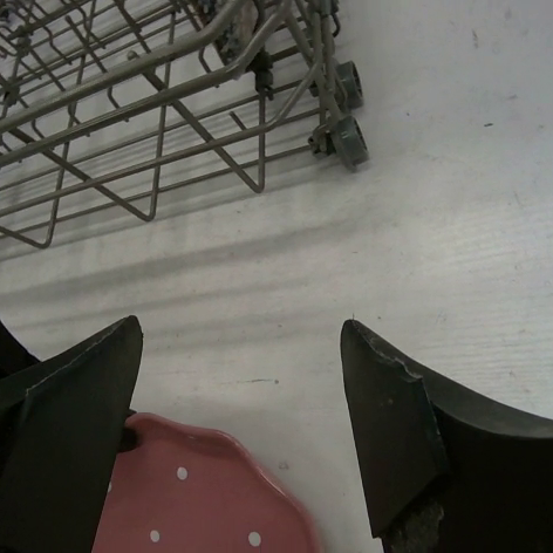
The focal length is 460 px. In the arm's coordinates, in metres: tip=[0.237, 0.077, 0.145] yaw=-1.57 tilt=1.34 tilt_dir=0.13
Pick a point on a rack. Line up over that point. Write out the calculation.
Rack: at (52, 108)
Going straight down, the gripper lands at: (356, 394)
Error right in the picture ≈ -0.085 m
Error up in the picture ≈ 0.108 m
Picture right, in the arm's axes = (cos(yaw), sin(yaw)) = (cos(-1.57), sin(-1.57)) = (0.001, -1.000)
Picture up, in the arm's axes = (-sin(yaw), cos(yaw)) = (1.000, 0.001)
Move = error right × picture right + error up × picture up = -0.085 × (0.001, -1.000) + 0.108 × (1.000, 0.001) = (0.108, 0.085) m
Goal = tip + move = (0.237, 0.077) + (0.108, 0.085) = (0.345, 0.162) m
Distance to move = √(0.108² + 0.085²) = 0.137 m
Already lined up (within 0.02 m)? 0.137 ≥ 0.02, so no
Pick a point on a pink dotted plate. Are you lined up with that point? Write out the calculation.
Pink dotted plate: at (190, 491)
Going straight down, the gripper lands at: (356, 394)
Error right in the picture ≈ -0.087 m
Error up in the picture ≈ -0.051 m
Picture right, in the arm's axes = (cos(yaw), sin(yaw)) = (cos(-1.57), sin(-1.57)) = (0.001, -1.000)
Picture up, in the arm's axes = (-sin(yaw), cos(yaw)) = (1.000, 0.001)
Move = error right × picture right + error up × picture up = -0.087 × (0.001, -1.000) + (-0.051) × (1.000, 0.001) = (-0.051, 0.087) m
Goal = tip + move = (0.237, 0.077) + (-0.051, 0.087) = (0.186, 0.164) m
Distance to move = √((-0.051)² + 0.087²) = 0.101 m
Lined up (within 0.02 m)? 0.101 ≥ 0.02, so no
